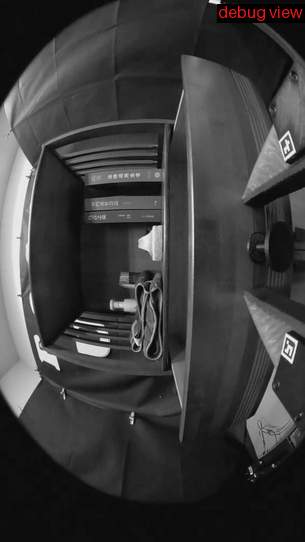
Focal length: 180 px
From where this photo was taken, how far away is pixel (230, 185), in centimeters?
about 12.1cm
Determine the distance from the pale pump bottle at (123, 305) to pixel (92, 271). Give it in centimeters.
about 23.1cm
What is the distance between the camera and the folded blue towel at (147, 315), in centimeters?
about 34.6cm
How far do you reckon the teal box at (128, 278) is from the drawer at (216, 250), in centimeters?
about 43.4cm
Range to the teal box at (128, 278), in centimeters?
about 53.6cm
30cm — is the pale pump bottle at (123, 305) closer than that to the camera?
no
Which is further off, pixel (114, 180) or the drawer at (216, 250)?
pixel (114, 180)
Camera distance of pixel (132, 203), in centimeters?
about 47.7cm
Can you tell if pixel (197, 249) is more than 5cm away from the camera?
yes
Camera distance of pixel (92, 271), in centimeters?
about 67.0cm
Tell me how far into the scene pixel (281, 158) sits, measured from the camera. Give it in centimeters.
about 5.6cm
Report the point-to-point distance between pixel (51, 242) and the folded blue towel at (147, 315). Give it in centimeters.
about 37.9cm
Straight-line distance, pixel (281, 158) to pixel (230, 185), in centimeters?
about 6.6cm
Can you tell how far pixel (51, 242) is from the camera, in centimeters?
about 43.8cm
